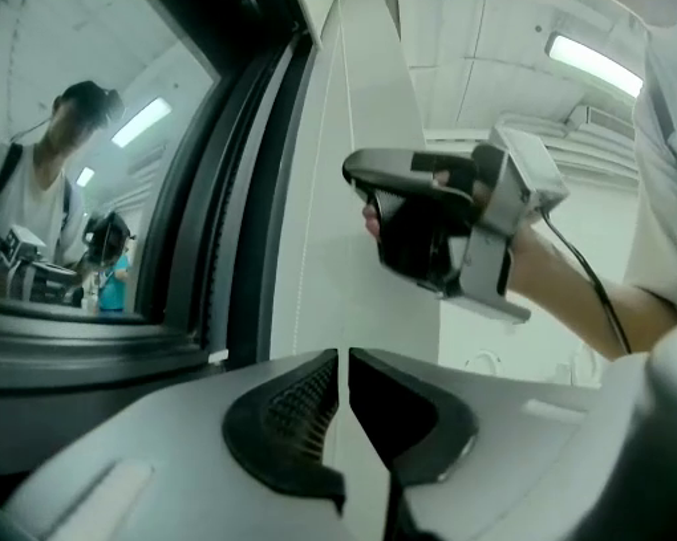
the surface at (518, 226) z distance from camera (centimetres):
11
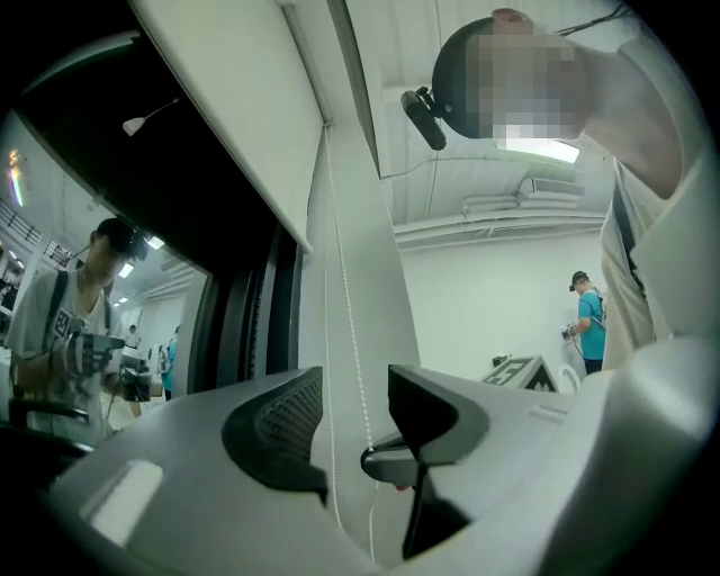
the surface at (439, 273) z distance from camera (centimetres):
199
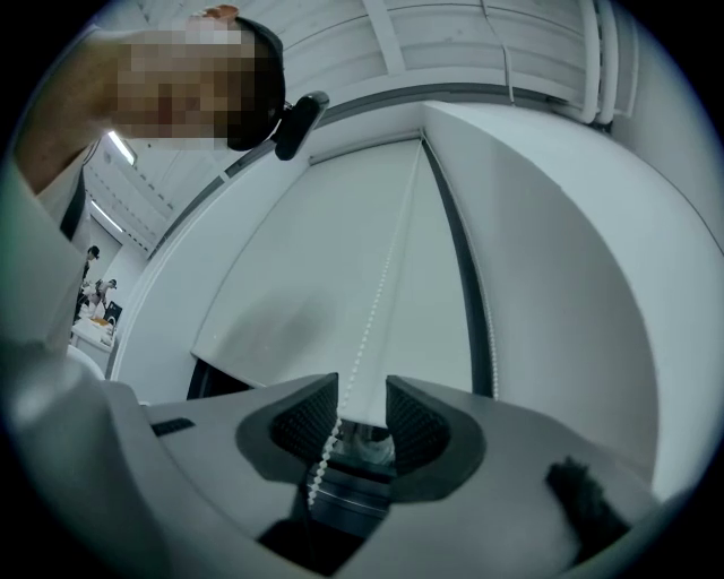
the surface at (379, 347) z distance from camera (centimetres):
26
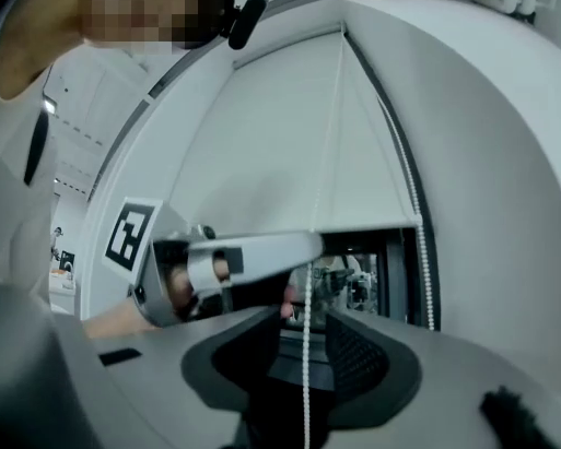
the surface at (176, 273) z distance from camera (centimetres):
12
